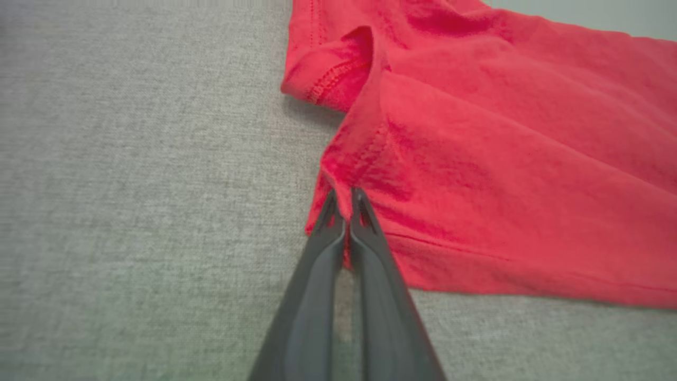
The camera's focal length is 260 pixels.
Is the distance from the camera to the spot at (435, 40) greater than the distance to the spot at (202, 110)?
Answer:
Yes.
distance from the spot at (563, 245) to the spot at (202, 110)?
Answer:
16.5 centimetres.
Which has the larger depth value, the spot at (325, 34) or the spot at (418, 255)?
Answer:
The spot at (325, 34).
